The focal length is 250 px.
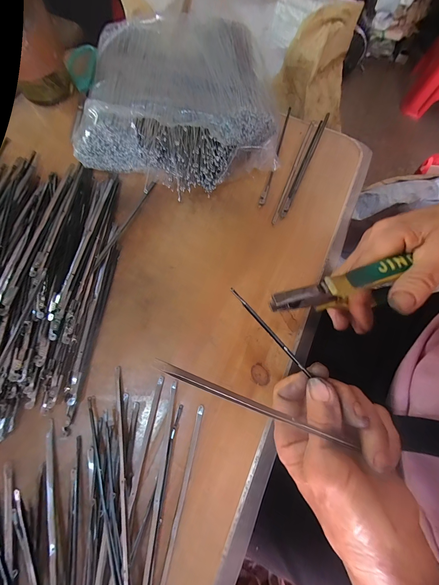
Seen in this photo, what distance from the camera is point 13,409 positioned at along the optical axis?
221 millimetres

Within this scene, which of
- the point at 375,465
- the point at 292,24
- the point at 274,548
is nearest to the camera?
the point at 375,465

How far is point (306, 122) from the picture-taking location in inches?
13.70

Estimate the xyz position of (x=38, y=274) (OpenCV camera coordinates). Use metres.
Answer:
(-0.170, -0.017, 0.235)

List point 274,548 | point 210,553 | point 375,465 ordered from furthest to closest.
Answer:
point 274,548
point 210,553
point 375,465

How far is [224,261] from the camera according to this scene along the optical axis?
0.928ft

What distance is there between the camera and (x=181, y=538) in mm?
201

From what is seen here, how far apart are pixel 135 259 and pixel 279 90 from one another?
14.62 inches

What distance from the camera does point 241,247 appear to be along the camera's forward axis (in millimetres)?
287

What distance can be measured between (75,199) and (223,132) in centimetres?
18.4

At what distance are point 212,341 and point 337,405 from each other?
4.88 inches

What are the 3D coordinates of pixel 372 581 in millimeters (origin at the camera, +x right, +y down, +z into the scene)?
(91, 171, 148)

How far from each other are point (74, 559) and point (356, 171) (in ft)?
1.589

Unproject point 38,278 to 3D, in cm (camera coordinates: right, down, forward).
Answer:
(-17.0, -1.4, 23.4)

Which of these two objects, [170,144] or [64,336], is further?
[170,144]

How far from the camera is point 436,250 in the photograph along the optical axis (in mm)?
174

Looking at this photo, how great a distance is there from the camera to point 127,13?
1.132 feet

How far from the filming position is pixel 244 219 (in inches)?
11.63

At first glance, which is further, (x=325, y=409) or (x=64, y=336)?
(x=64, y=336)

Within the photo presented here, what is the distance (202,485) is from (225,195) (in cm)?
29.9

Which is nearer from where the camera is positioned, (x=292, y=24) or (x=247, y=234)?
(x=247, y=234)

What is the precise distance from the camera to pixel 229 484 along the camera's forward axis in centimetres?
21.5

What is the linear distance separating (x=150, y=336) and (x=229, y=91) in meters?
0.277
